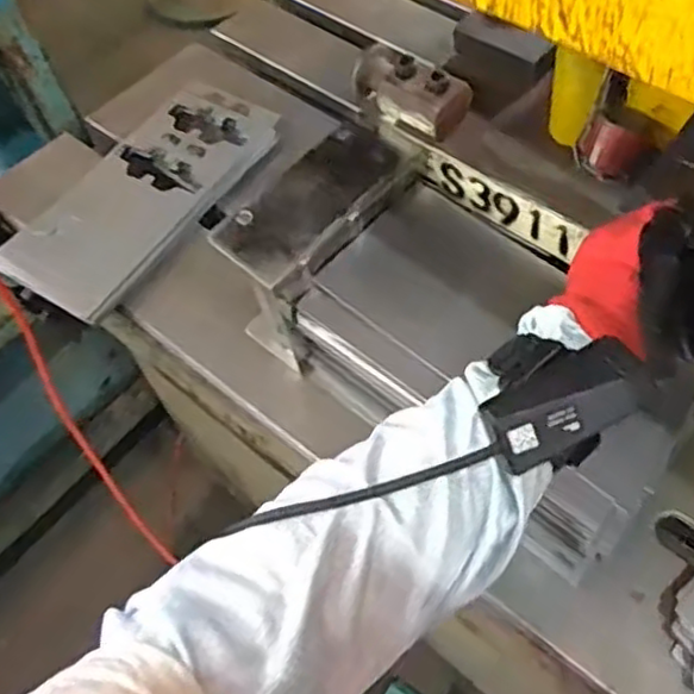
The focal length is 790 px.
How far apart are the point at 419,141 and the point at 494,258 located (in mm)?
111

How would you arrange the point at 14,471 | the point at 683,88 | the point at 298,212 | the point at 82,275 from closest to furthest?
the point at 683,88 → the point at 298,212 → the point at 82,275 → the point at 14,471

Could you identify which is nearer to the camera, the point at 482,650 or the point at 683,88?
the point at 683,88

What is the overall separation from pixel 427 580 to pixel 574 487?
6.59 inches

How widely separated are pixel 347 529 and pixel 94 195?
0.536m

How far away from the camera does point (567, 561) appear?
1.765 ft

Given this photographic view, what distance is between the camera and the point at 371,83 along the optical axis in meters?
0.603

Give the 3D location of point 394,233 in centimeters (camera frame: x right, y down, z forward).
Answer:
(3.7, -8.6, 58.6)

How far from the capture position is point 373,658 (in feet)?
1.142

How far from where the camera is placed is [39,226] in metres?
0.743

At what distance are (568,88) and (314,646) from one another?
1.310 feet

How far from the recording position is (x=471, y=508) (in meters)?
0.353

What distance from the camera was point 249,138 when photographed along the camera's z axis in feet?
2.582

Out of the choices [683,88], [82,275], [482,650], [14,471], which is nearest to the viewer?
[683,88]

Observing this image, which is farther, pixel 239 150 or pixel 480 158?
pixel 239 150

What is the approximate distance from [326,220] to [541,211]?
157 mm

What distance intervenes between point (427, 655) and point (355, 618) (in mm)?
1096

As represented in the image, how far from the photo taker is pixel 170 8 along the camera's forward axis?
8.576ft

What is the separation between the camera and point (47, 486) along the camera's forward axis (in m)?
1.619

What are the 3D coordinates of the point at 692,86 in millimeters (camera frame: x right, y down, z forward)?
(114, -86, 243)

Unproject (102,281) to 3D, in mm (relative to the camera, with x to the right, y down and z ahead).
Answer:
(-213, -61, 719)

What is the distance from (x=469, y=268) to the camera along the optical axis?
0.591 m

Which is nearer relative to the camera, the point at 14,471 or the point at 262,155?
the point at 262,155
